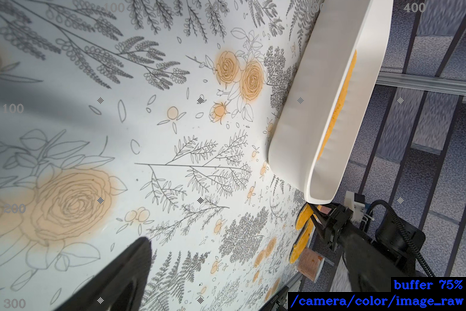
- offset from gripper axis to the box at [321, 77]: 94 millimeters to the right, 32 millimeters up
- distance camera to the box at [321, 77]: 247 millimeters
